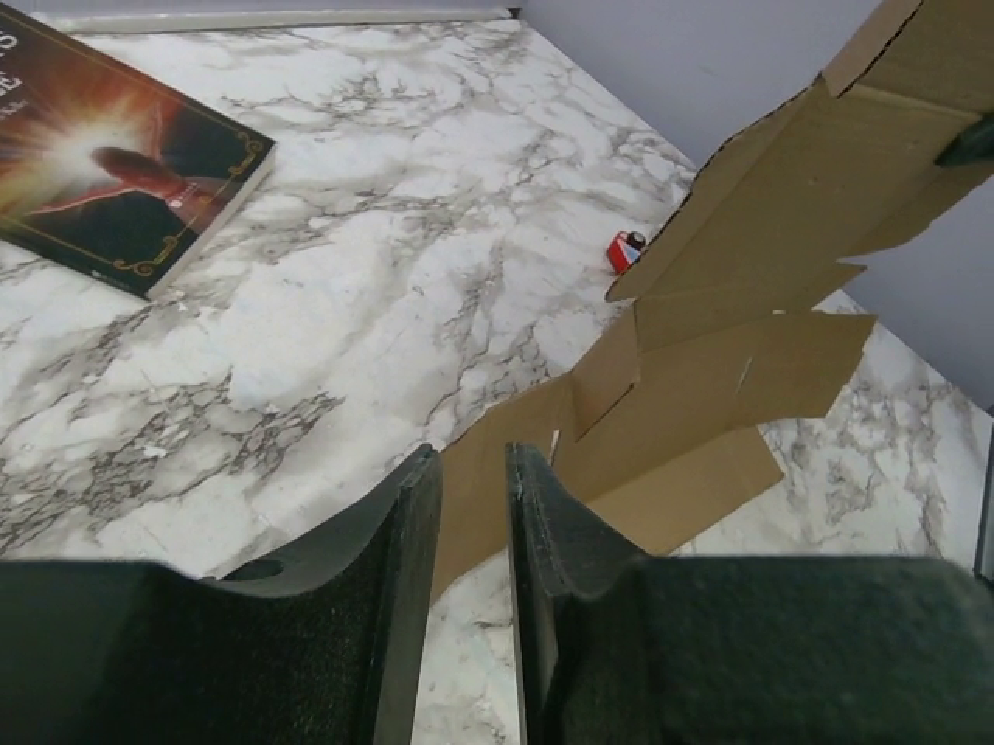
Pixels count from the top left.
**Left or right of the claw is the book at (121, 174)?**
left

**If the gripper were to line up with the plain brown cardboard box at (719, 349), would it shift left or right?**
right

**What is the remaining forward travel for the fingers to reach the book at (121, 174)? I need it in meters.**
0.226 meters

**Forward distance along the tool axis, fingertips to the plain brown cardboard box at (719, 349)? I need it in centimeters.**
12.9 centimeters

